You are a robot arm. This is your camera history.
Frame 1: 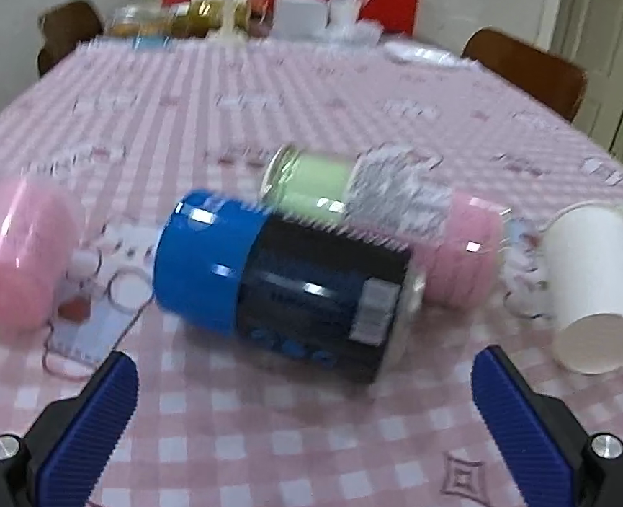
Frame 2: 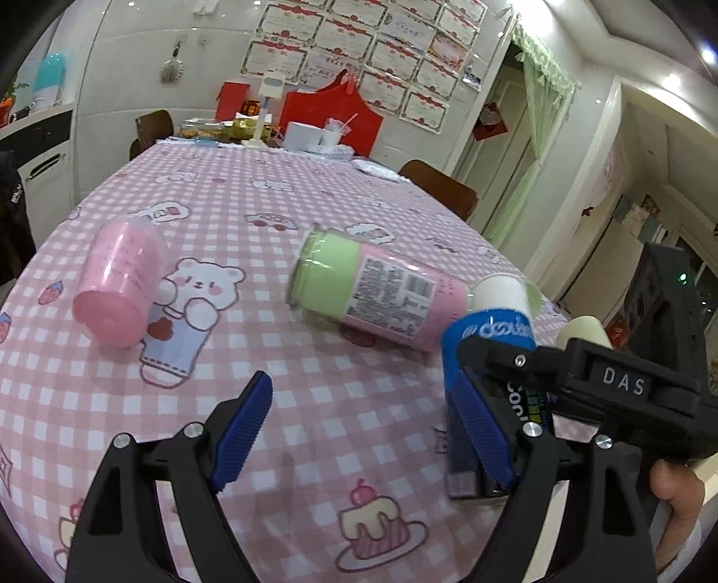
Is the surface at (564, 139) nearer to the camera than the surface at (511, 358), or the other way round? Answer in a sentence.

The closer one is the surface at (511, 358).

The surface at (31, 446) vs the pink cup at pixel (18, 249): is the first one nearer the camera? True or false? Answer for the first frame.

True

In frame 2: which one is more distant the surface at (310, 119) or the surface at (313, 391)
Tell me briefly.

Probably the surface at (310, 119).

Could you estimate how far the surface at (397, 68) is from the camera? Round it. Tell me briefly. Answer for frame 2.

Approximately 0.99 meters.

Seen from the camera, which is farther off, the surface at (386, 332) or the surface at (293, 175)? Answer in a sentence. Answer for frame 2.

The surface at (293, 175) is the farther one.

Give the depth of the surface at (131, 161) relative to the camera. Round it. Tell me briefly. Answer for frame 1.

Around 0.35 meters.

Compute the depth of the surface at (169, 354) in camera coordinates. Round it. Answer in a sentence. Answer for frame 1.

Its depth is about 0.21 meters.

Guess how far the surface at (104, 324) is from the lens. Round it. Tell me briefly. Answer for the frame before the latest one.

Depth: 0.21 meters.

